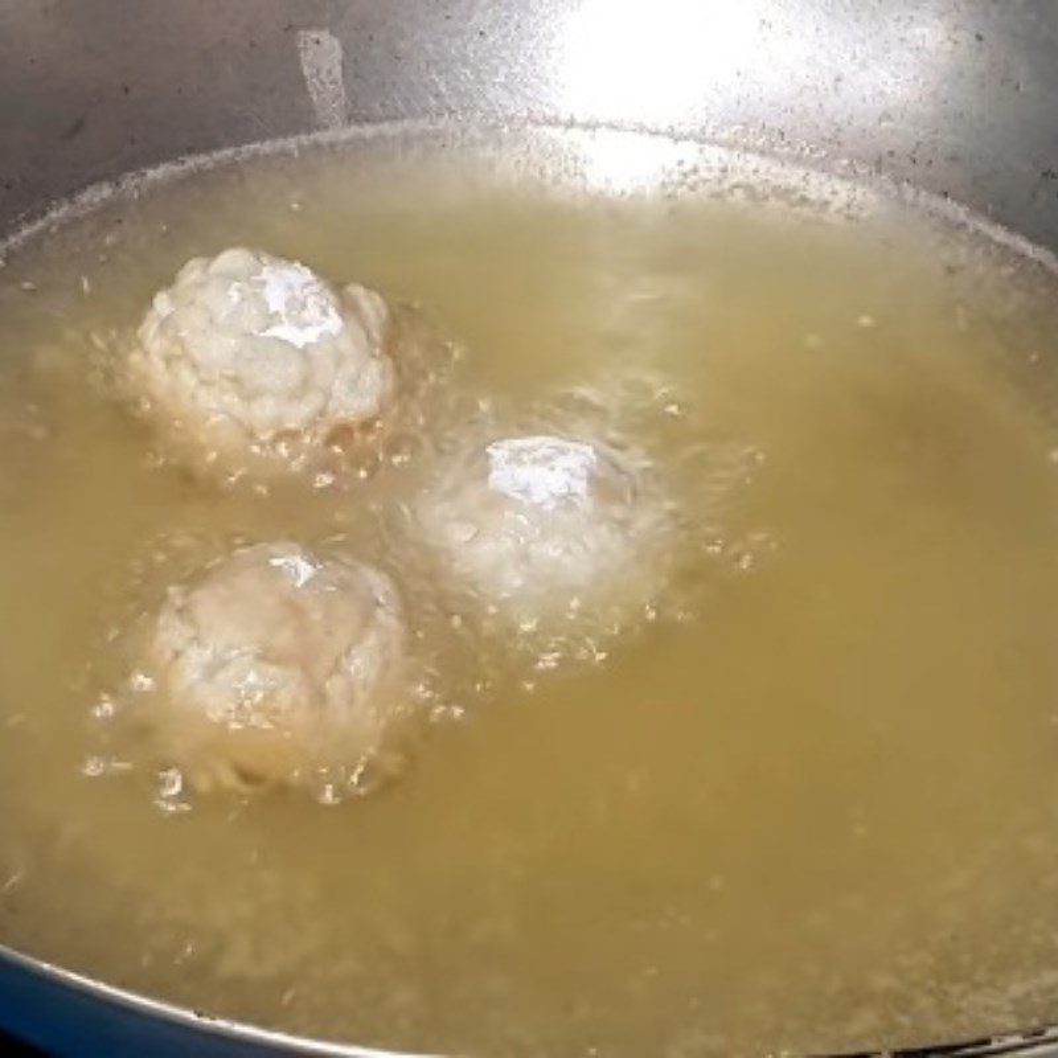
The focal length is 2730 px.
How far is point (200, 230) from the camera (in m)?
0.675
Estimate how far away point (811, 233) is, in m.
0.694
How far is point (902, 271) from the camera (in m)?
0.684
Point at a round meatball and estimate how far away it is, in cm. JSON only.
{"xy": [277, 668], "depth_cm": 52.6}
